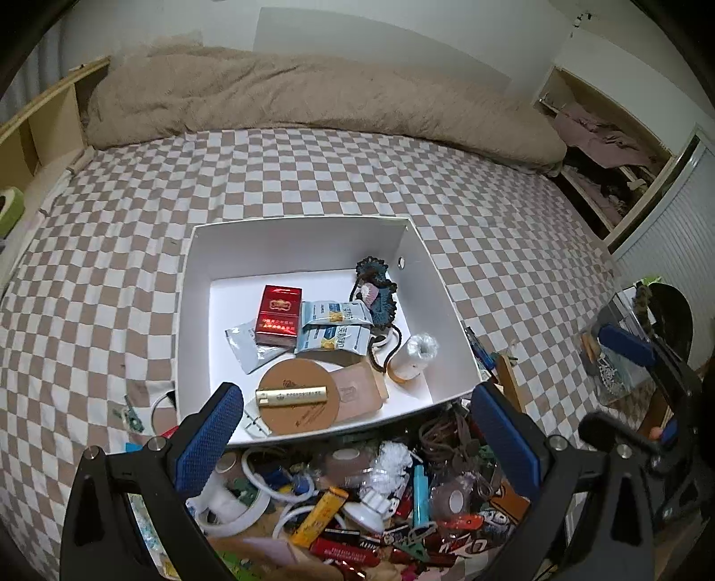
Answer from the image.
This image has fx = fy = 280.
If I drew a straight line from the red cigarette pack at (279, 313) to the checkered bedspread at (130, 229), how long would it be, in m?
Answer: Estimated: 0.371 m.
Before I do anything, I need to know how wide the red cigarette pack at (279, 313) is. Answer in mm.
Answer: About 55 mm, judging by the image.
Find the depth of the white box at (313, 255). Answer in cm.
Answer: It's about 41.0 cm away.
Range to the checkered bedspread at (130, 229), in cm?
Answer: 38.6 cm, roughly.
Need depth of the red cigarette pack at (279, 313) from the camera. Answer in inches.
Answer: 14.1 in, roughly.
